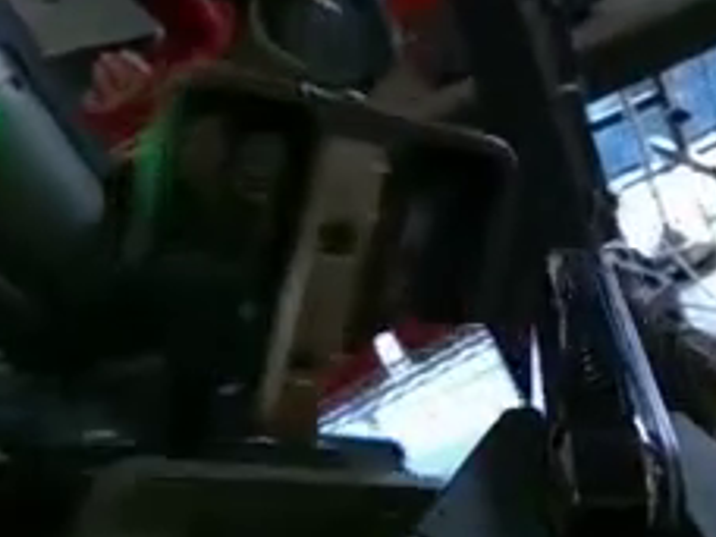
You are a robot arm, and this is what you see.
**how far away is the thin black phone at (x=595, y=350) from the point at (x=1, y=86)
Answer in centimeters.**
16.0 centimeters

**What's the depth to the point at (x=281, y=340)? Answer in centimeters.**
16.1 centimeters

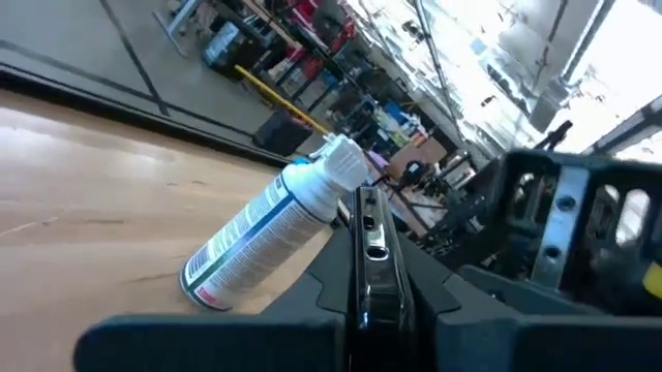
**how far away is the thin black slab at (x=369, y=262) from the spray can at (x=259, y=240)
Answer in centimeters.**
23.5 centimeters

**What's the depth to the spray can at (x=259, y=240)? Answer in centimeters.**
30.1 centimeters

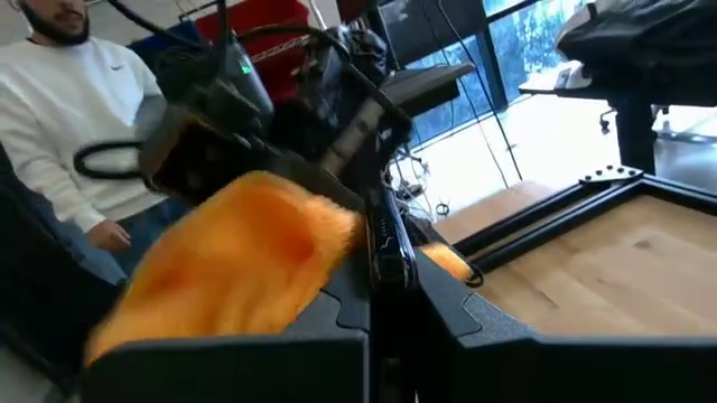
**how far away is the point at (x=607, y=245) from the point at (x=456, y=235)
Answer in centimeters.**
21.6 centimeters

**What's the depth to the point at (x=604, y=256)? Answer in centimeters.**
46.1 centimeters

